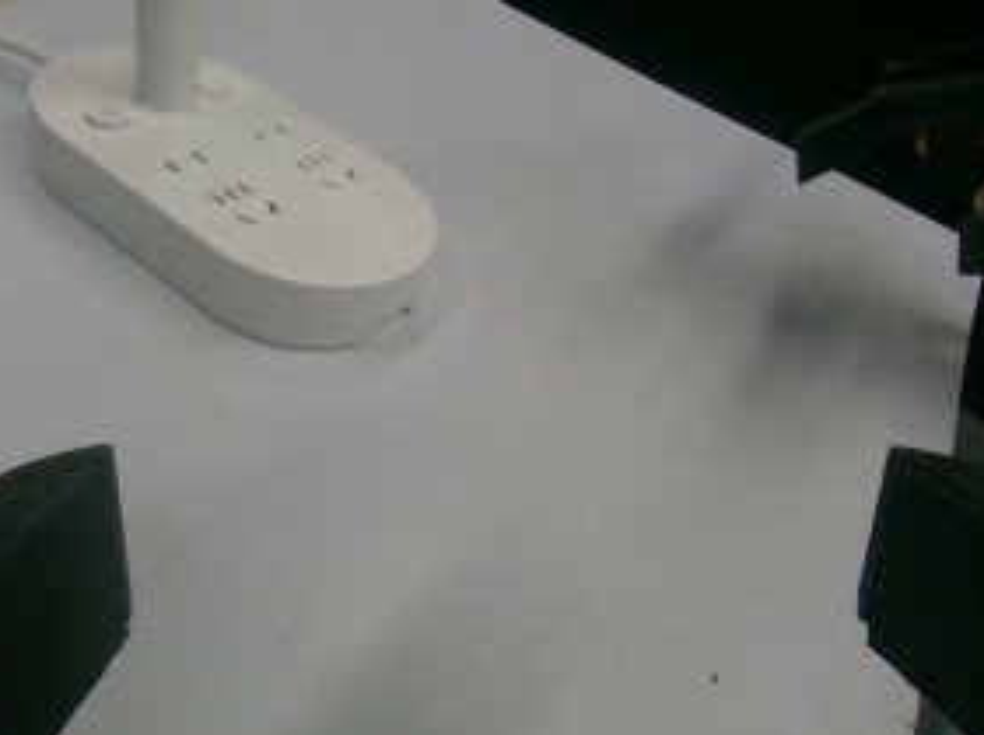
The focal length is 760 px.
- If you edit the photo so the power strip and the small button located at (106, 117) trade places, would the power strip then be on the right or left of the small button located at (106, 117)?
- left
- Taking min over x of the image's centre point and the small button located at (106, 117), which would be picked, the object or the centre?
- the object
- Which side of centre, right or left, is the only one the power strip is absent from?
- right
